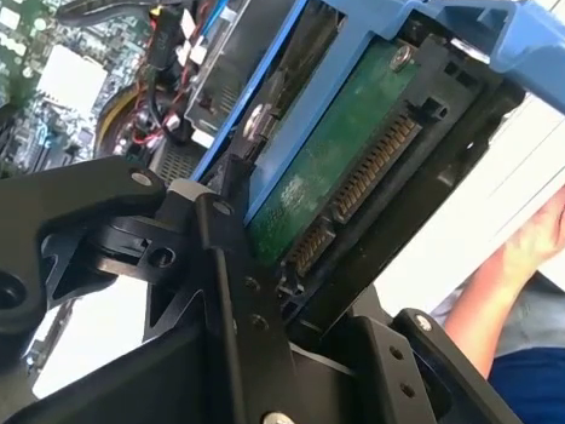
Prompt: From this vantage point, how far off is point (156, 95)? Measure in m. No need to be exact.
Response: 0.34 metres

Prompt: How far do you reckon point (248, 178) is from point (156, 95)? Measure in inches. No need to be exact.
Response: 9 inches

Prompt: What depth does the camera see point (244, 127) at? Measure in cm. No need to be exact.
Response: 18 centimetres

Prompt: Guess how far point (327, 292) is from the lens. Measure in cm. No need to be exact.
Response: 11 centimetres

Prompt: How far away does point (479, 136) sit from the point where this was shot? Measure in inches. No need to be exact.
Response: 4 inches

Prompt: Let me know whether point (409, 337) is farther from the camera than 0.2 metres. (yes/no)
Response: no

